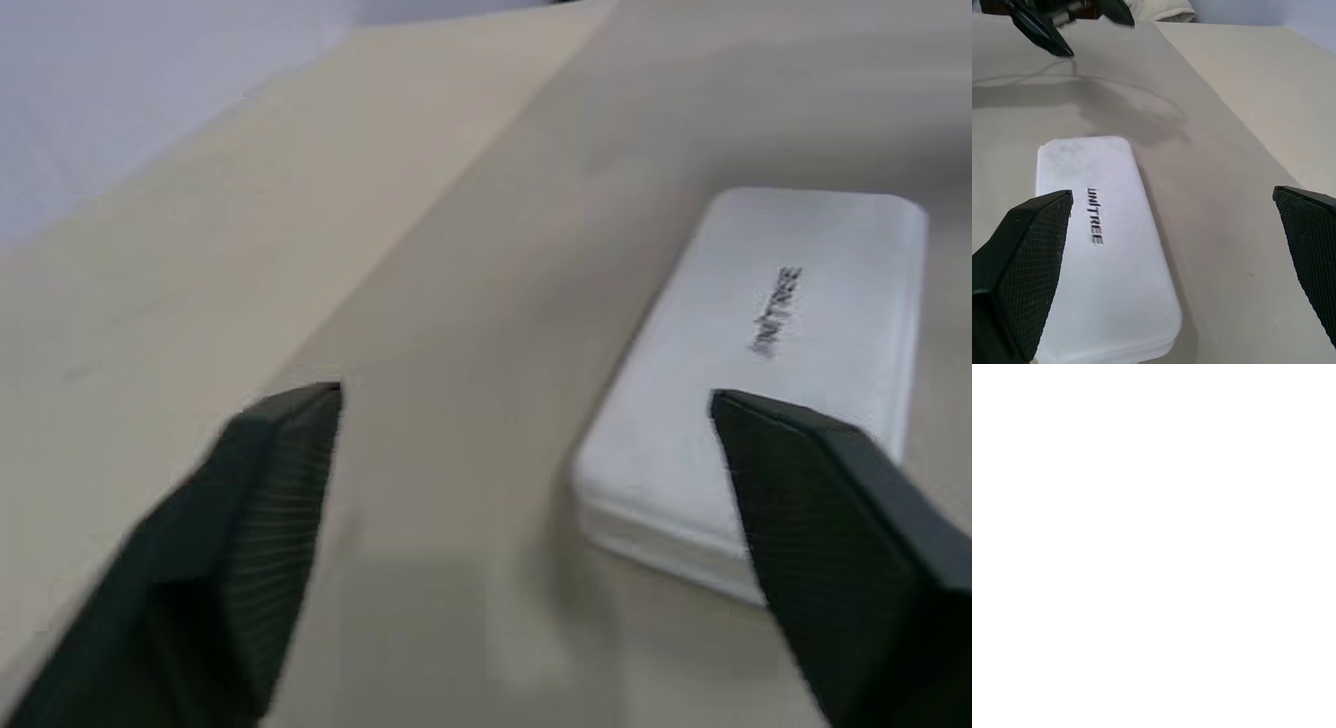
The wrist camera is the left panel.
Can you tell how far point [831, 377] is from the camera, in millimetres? 182 millimetres
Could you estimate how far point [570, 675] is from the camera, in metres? 0.164 metres
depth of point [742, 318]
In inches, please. 8.1 inches
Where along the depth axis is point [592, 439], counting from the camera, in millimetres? 185 millimetres
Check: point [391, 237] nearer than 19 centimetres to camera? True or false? False
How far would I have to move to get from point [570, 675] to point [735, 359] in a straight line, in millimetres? 109 millimetres
